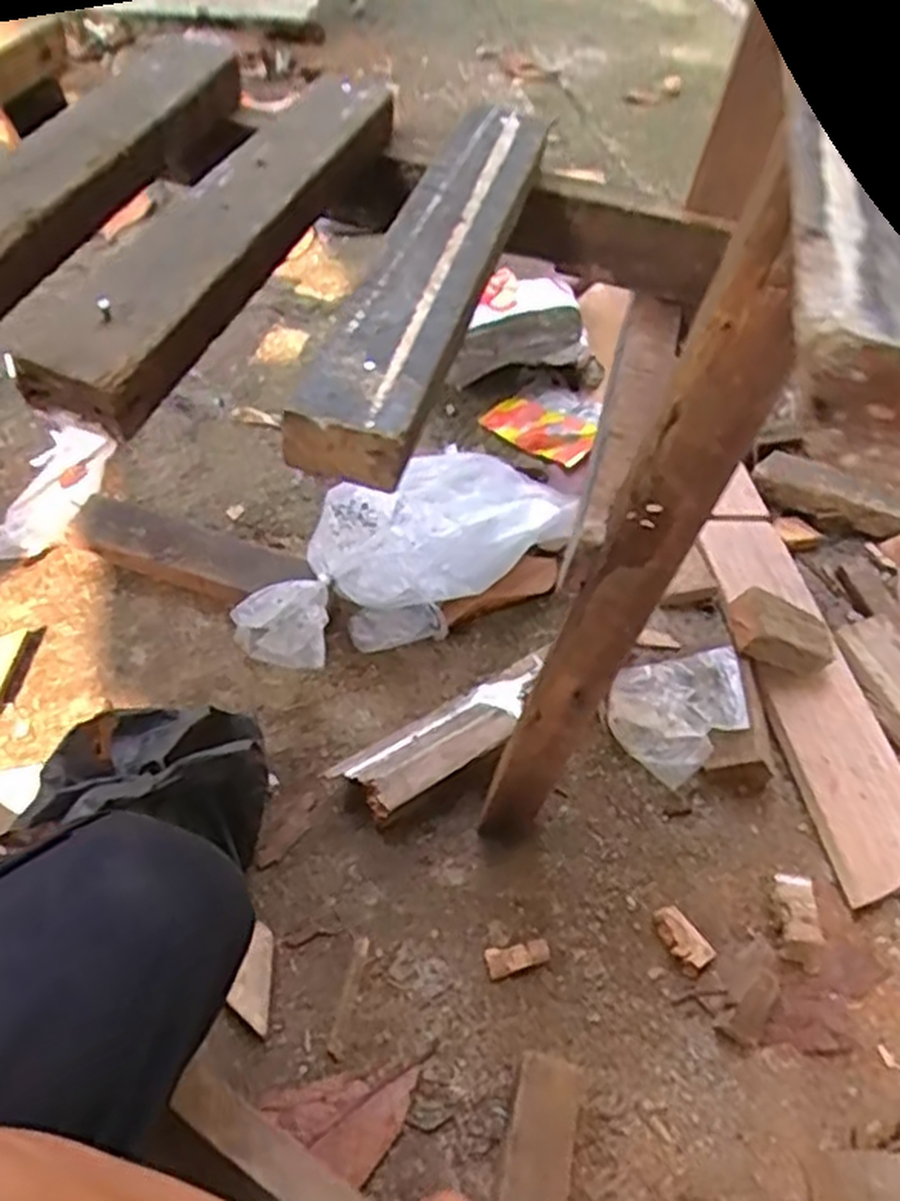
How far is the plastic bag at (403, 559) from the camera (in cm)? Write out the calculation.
Opposite edges: (231, 622), (577, 500)
True span ≈ 35.7 cm
Span in pixels = √((577 - 231)² + (622 - 500)²) = 367 px
Focal length ≈ 860 px
Distance = focal length × true span / span in pixels = 860 × 35.7 / 367 = 83.7 cm
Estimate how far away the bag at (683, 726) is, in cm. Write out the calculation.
Opposite edges: (609, 730), (747, 700)
True span ≈ 13.6 cm
Span in pixels = √((747 - 609)² + (730 - 700)²) = 141 px
Distance = focal length × true span / span in pixels = 860 × 13.6 / 141 = 83.0 cm
